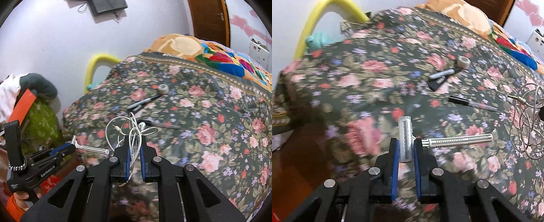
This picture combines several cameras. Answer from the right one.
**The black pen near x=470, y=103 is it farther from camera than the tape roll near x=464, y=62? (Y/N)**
N.

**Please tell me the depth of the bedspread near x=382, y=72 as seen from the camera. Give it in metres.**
0.286 metres.

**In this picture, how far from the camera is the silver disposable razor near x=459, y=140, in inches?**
4.9 inches.

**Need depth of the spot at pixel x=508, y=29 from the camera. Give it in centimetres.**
142.2 centimetres.

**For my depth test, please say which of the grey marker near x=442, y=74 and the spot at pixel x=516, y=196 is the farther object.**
The grey marker near x=442, y=74.

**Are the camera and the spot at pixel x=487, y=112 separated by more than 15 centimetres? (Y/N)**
Y.

